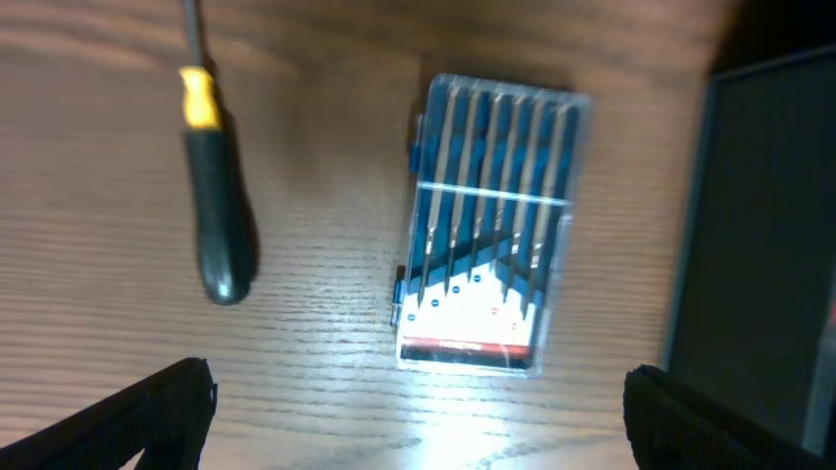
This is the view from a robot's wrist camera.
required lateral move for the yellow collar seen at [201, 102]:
Left
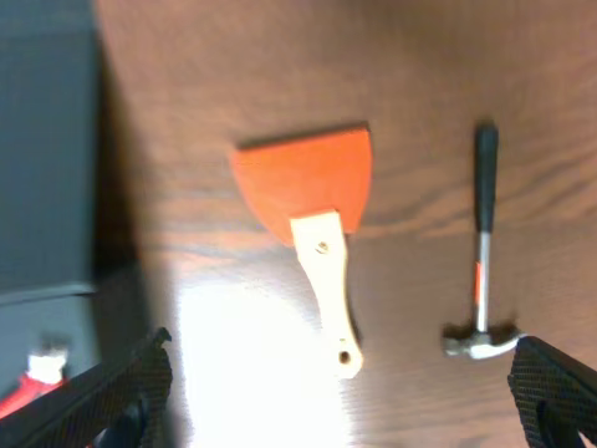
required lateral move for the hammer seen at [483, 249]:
Right
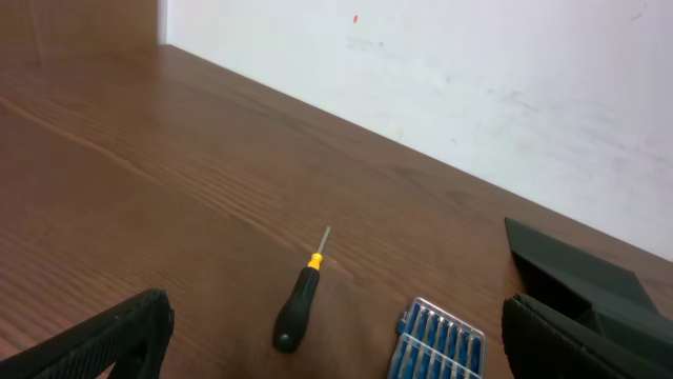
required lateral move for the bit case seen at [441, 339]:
Right
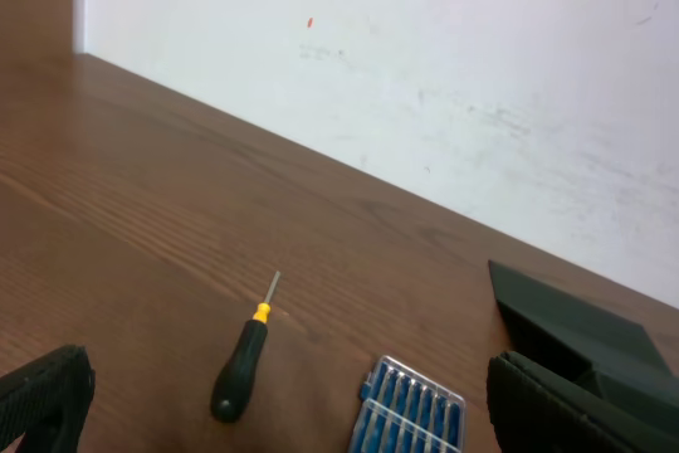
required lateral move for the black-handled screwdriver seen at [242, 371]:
Left
